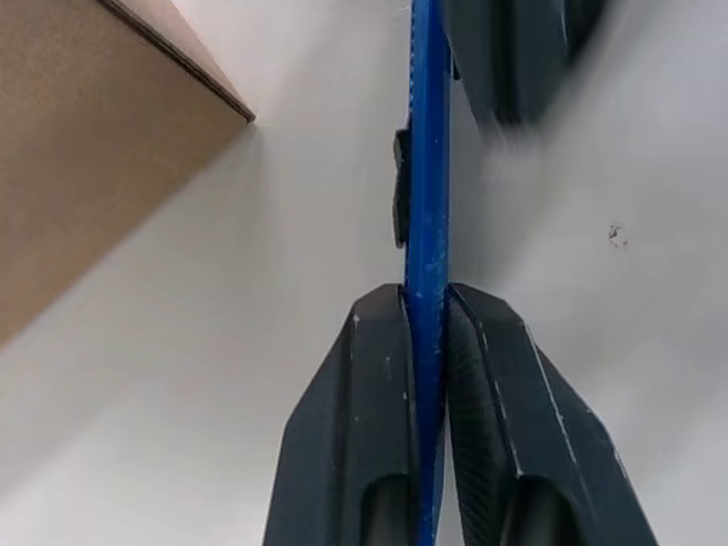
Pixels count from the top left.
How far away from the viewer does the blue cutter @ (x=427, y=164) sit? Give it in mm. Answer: 97
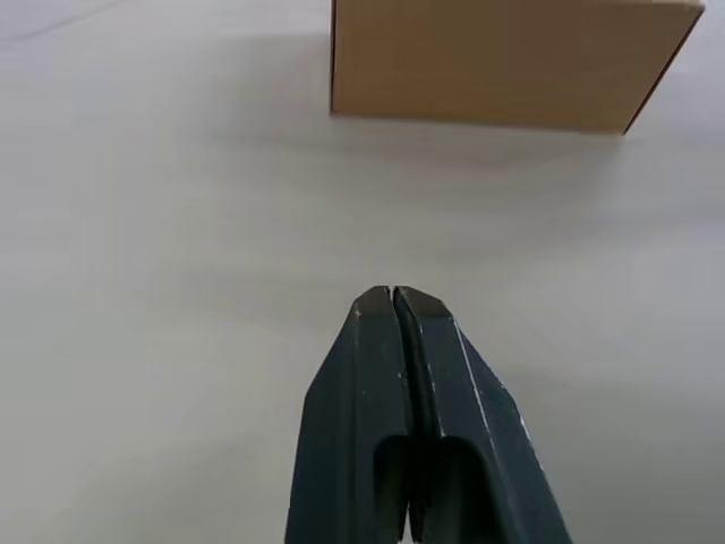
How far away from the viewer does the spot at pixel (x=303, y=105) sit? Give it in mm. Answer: 225
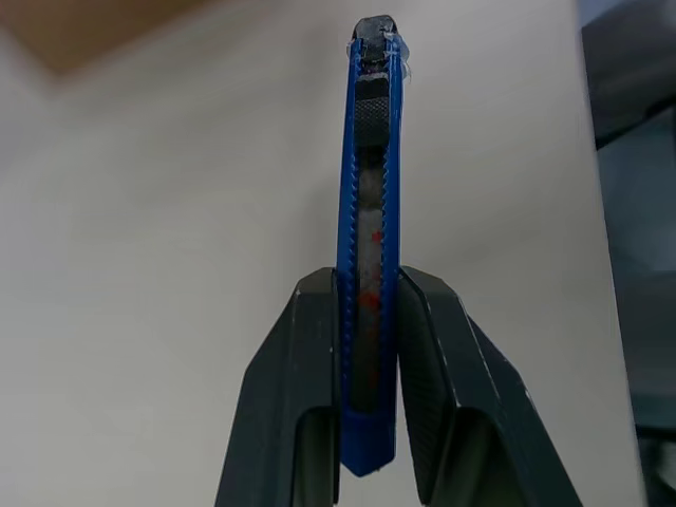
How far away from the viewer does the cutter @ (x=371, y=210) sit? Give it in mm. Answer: 97
